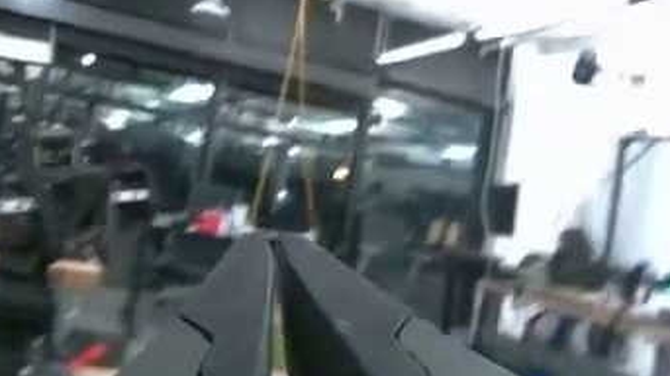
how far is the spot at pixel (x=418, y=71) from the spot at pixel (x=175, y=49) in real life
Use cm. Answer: around 190.9cm
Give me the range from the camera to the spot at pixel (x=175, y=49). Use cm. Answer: around 444.7cm
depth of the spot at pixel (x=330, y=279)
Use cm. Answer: around 8.9cm
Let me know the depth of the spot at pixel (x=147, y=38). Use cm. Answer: around 435.3cm
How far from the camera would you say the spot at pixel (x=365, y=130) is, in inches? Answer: around 196.3in
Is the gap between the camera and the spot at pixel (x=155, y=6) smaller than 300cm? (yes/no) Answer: no
